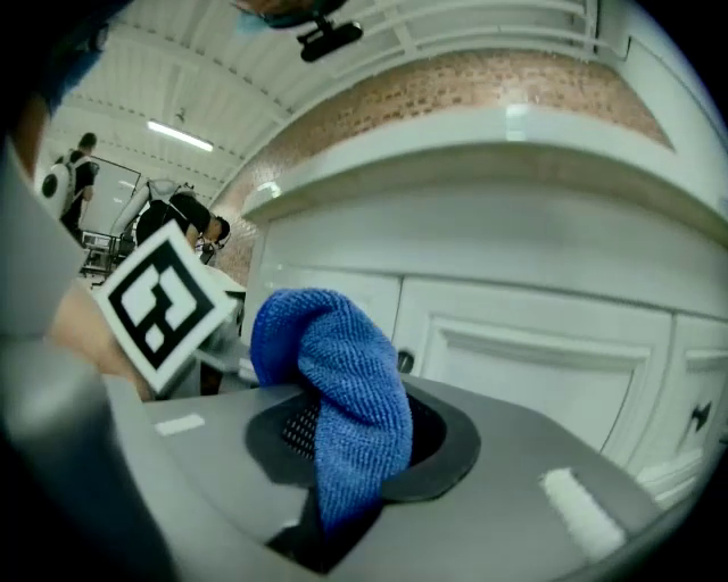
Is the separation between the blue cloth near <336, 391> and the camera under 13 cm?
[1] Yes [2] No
[1] Yes
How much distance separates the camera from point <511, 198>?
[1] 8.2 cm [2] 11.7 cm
[2] 11.7 cm
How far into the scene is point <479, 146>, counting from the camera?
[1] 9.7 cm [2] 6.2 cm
[1] 9.7 cm
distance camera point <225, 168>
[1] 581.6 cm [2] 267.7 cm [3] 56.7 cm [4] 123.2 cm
[2] 267.7 cm
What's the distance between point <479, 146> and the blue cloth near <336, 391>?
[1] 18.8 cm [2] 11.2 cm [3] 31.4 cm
[1] 18.8 cm
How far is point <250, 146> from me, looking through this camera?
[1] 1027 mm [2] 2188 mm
[2] 2188 mm
